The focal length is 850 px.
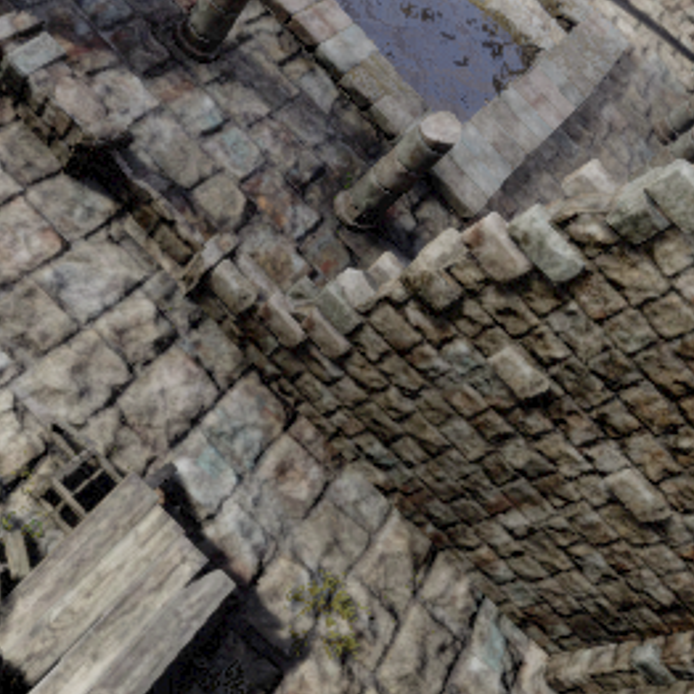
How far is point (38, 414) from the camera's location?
879 cm

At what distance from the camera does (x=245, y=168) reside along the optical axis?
1194cm

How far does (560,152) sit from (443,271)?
9.97m

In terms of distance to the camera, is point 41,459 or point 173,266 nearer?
point 41,459

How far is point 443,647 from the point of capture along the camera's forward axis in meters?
10.3

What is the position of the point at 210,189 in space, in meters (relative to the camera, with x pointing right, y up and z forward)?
(-1.86, 2.17, 11.41)

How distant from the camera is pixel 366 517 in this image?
10.5 meters

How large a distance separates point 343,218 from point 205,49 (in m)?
3.19

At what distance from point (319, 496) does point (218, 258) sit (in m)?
3.11

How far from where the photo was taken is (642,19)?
74.7ft

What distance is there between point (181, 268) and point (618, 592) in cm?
640

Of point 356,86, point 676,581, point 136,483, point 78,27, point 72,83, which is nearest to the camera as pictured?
point 136,483

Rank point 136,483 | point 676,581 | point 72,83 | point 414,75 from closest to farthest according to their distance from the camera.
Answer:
point 136,483, point 676,581, point 72,83, point 414,75

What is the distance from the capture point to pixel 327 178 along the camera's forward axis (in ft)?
42.1

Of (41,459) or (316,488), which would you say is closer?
(41,459)

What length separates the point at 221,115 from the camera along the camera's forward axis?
1210 cm

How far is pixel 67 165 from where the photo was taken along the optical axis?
10047 millimetres

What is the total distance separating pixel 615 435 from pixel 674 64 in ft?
58.0

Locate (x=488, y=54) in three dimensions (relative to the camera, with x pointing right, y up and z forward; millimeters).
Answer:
(3033, 6304, 17831)

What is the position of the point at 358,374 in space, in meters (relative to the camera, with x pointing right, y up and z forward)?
(0.14, -0.30, 9.80)

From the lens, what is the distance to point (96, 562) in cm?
786

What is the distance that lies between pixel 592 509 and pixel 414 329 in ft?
8.96
